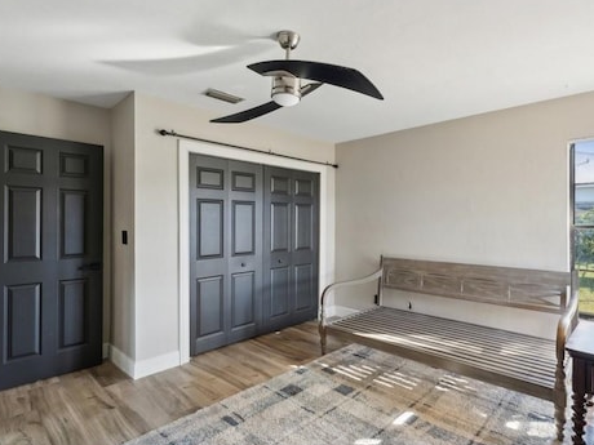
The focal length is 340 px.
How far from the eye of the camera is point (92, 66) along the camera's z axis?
8.16 ft

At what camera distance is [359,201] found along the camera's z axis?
432 centimetres

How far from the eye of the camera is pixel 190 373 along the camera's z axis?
304 cm

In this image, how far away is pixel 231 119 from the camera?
2.36 meters

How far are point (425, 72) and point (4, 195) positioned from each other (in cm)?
325

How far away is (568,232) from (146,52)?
3433 millimetres

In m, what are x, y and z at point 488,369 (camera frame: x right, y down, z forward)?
(1.26, 0.96, 2.15)

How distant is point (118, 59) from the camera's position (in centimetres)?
238

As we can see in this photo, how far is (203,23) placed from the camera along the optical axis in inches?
74.1

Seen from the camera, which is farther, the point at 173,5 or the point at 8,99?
the point at 8,99

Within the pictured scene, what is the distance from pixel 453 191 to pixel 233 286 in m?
2.48

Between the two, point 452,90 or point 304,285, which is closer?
point 452,90

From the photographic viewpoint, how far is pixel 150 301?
121 inches

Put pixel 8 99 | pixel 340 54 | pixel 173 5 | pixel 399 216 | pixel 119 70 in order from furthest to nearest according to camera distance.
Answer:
1. pixel 399 216
2. pixel 8 99
3. pixel 119 70
4. pixel 340 54
5. pixel 173 5

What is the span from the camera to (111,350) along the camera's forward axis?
339cm

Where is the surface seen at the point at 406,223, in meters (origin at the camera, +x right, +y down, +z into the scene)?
(1.25, 0.01, 3.81)

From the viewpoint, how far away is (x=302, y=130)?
404 centimetres

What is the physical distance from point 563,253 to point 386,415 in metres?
1.99

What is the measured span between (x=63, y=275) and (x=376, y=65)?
3.01 m

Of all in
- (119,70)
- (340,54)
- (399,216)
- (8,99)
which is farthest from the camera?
(399,216)

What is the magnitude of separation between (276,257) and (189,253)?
3.59 ft

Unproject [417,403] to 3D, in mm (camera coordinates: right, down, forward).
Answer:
(862, 1276, 2378)

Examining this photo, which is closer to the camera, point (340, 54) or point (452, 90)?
point (340, 54)
